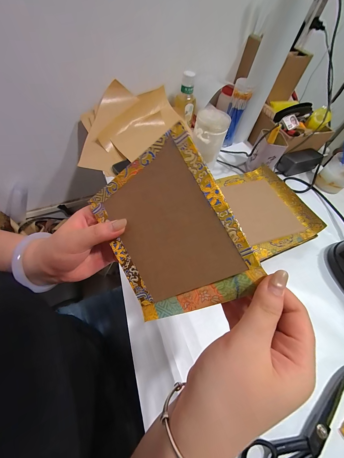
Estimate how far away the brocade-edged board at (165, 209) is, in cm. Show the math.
Edge pixels: (151, 146), (235, 299)
Real size ≈ 17.6 cm
Size in pixels = √((235 − 151)² + (299 − 146)²) = 175 px
Focal length ≈ 190 px
Distance from the camera = focal length × real size / size in pixels = 190 × 17.6 / 175 = 19.1 cm
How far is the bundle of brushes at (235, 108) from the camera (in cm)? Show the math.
Edge pixels: (245, 78), (226, 147)
Real size ≈ 22.2 cm
Size in pixels = √((245 − 226)² + (147 − 78)²) = 72 px
Distance from the camera = focal length × real size / size in pixels = 190 × 22.2 / 72 = 58.6 cm
